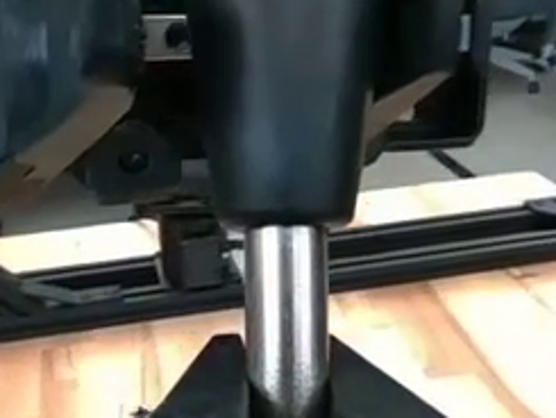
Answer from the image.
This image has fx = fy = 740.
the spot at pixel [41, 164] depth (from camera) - 103 millimetres
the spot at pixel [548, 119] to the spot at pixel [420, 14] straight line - 3597 millimetres
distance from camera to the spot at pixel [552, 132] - 3281 millimetres
